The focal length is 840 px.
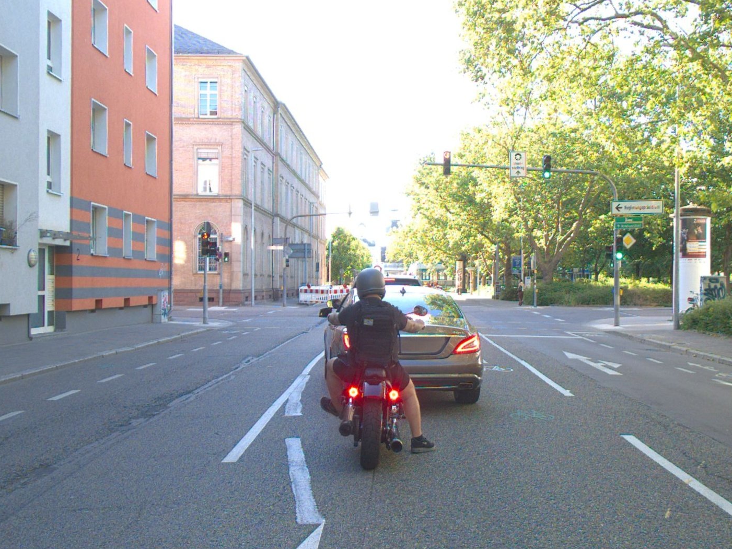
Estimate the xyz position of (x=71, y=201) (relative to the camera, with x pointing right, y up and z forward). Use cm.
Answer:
(-762, 181, 2233)

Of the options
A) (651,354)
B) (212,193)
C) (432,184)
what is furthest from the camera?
(432,184)

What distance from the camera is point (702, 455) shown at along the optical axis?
7529 mm

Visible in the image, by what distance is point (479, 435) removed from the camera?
8435 millimetres

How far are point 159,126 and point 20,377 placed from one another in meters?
17.4

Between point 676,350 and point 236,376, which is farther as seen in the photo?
point 676,350

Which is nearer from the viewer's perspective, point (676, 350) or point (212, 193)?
point (676, 350)

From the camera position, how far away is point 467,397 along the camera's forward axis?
34.1ft

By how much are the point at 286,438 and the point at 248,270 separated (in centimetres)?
4339

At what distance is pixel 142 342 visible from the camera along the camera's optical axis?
831 inches

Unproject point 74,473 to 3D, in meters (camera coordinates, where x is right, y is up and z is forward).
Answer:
(-2.40, -1.57, 7.11)

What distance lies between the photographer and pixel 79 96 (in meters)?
22.7

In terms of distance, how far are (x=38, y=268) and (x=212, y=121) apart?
2976 cm

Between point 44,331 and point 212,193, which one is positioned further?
point 212,193

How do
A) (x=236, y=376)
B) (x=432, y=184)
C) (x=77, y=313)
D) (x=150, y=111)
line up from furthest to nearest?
(x=432, y=184) > (x=150, y=111) > (x=77, y=313) > (x=236, y=376)

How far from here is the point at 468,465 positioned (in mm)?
6999

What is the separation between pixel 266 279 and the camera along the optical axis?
2267 inches

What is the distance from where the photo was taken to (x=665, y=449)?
7823 mm

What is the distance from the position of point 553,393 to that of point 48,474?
6836 millimetres

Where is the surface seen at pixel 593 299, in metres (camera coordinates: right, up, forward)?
(14.22, -1.47, 52.08)

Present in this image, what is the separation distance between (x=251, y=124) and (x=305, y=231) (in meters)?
27.0

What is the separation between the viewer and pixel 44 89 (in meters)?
20.7

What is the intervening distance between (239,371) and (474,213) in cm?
5606
